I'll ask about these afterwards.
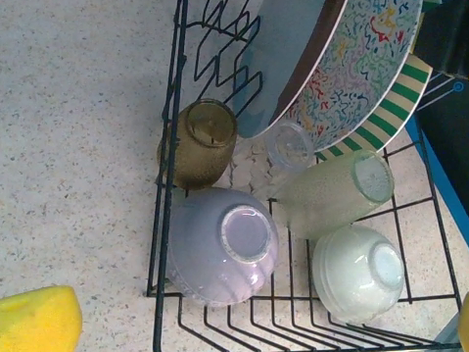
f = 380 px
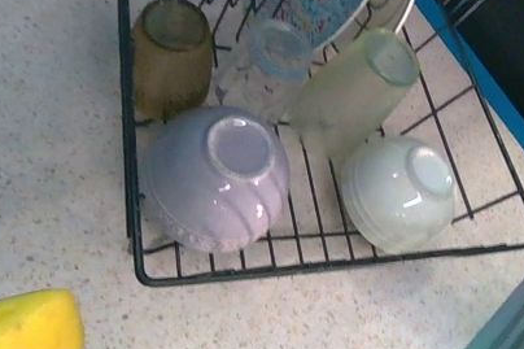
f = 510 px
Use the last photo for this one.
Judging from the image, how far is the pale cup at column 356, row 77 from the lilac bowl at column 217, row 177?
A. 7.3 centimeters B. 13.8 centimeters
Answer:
B
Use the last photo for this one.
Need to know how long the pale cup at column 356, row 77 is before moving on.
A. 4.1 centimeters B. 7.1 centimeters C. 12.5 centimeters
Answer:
C
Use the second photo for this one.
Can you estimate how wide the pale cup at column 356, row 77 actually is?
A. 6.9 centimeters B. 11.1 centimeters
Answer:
A
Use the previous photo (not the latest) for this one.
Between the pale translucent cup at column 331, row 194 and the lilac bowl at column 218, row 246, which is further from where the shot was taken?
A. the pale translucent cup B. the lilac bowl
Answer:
A
